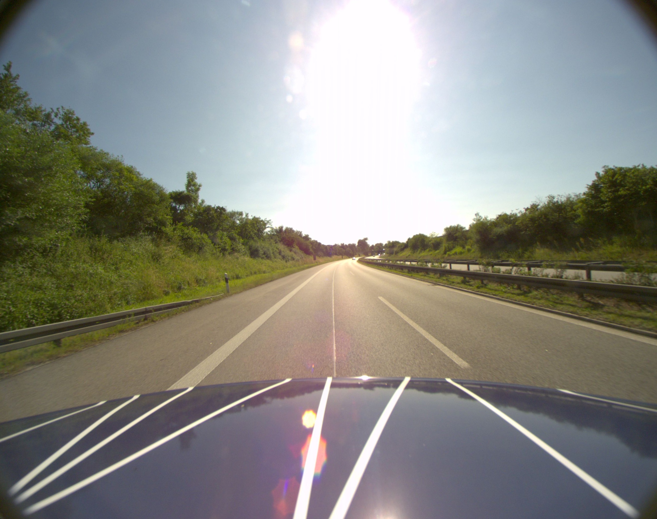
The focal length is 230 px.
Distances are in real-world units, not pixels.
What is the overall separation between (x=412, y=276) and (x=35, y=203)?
19057 mm

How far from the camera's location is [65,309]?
7.32 m

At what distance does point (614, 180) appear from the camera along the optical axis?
69.0ft

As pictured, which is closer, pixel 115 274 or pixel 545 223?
pixel 115 274

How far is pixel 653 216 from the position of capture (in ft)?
65.0

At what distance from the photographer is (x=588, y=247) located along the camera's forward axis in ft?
72.4

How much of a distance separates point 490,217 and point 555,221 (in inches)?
675

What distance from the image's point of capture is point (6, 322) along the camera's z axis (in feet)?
19.9

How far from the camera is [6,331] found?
5910 millimetres

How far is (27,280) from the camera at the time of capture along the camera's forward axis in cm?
793

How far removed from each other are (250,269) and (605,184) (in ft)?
119

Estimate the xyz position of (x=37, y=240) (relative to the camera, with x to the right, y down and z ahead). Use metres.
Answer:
(-10.46, -0.75, 8.24)

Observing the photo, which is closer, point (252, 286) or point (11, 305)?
point (11, 305)

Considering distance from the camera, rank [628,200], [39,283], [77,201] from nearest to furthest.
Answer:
1. [39,283]
2. [77,201]
3. [628,200]

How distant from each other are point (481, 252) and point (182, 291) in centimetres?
4129

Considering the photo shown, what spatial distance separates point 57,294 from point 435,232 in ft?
245

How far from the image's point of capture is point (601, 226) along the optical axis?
2246 centimetres

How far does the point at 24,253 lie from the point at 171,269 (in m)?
6.02

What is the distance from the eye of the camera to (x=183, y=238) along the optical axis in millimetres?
20096

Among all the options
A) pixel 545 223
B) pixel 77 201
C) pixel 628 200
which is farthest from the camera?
pixel 545 223

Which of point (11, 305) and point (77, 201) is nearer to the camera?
point (11, 305)

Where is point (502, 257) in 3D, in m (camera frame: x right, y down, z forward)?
(23.55, -0.57, 31.43)

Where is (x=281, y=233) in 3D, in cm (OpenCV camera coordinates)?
(-1378, -810, 6636)
